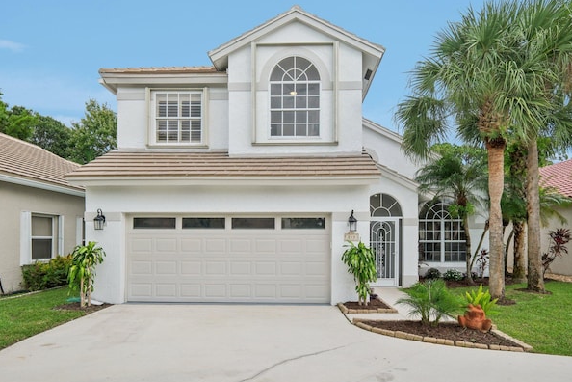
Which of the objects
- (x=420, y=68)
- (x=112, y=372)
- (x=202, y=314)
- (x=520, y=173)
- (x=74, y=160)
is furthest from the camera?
(x=74, y=160)

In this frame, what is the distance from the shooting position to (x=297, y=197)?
34.0ft

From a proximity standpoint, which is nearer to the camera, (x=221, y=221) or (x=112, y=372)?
(x=112, y=372)

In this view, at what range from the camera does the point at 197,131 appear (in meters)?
11.9

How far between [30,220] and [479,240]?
14545 mm

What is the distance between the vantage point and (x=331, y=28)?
10840 mm

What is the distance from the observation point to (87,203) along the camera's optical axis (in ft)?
34.4

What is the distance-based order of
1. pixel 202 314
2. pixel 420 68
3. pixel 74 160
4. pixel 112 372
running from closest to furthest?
pixel 112 372 < pixel 202 314 < pixel 420 68 < pixel 74 160

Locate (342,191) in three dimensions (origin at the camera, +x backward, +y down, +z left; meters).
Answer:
(-10.31, 0.01, -1.39)

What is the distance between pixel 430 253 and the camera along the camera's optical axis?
14.6 metres

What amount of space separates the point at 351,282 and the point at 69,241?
1017 centimetres

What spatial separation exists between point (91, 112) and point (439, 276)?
29399 millimetres

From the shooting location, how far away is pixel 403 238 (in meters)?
13.0

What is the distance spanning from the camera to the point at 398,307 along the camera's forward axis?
9.79 metres

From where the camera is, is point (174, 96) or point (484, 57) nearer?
point (484, 57)

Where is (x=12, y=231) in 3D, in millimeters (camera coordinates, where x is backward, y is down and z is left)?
(-12147, 1174, 7876)

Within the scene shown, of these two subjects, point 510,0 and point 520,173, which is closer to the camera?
point 510,0

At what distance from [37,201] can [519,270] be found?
51.9 ft

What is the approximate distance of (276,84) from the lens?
36.6 feet

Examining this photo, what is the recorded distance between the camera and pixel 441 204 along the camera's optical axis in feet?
47.6

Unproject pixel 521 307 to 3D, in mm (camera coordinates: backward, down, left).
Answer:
(-9754, 2710, -5501)

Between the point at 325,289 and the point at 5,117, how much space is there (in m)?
27.0

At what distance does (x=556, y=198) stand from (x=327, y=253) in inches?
368
